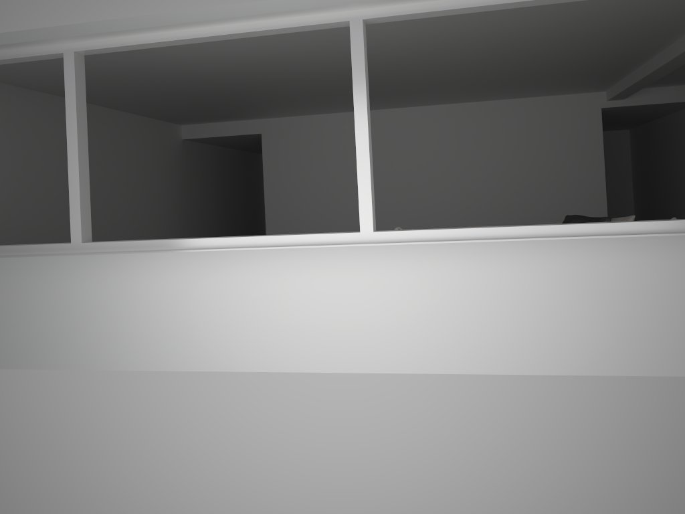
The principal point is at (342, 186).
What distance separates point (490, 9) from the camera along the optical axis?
346 cm

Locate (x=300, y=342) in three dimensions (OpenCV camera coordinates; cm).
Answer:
(-28, 104, 391)

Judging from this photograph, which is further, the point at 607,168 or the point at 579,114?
the point at 607,168

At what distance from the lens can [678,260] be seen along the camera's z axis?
345 centimetres

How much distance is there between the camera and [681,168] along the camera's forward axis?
9.43 metres

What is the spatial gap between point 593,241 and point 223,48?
338 cm

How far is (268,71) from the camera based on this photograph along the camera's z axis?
20.2 feet

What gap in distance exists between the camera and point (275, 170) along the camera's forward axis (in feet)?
31.4

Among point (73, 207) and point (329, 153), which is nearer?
point (73, 207)

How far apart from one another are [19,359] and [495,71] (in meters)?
5.44

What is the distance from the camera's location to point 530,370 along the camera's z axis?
11.9ft

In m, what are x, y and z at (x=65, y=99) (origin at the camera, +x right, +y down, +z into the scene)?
(-1.84, -0.58, 3.93)

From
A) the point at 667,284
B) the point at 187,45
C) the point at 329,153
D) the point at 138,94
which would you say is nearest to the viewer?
the point at 667,284

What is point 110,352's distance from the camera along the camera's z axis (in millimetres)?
4189

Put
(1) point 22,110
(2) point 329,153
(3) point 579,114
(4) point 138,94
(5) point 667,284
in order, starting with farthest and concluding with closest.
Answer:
(2) point 329,153, (3) point 579,114, (4) point 138,94, (1) point 22,110, (5) point 667,284

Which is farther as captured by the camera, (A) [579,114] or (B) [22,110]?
(A) [579,114]

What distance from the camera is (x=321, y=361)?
12.7 ft

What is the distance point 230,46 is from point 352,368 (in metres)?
2.90

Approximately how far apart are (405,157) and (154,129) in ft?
12.8

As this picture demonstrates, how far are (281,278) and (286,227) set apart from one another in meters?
5.60

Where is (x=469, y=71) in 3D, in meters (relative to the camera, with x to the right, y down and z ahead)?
(1.43, -1.30, 6.65)

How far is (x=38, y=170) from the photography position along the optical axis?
6.51m

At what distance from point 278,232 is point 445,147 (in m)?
2.99
